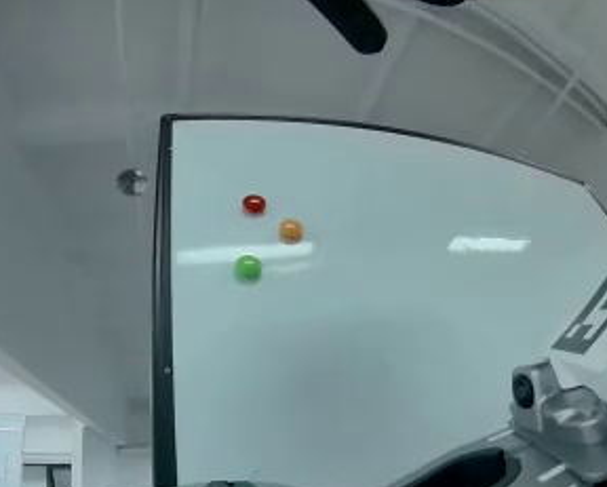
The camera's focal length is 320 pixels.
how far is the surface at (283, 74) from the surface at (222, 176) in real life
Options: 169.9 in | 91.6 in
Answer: 91.6 in
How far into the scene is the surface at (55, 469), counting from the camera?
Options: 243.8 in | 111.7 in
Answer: 111.7 in
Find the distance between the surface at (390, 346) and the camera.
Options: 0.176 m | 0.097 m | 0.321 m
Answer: 0.321 m
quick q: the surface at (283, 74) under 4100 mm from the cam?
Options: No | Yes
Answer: Yes
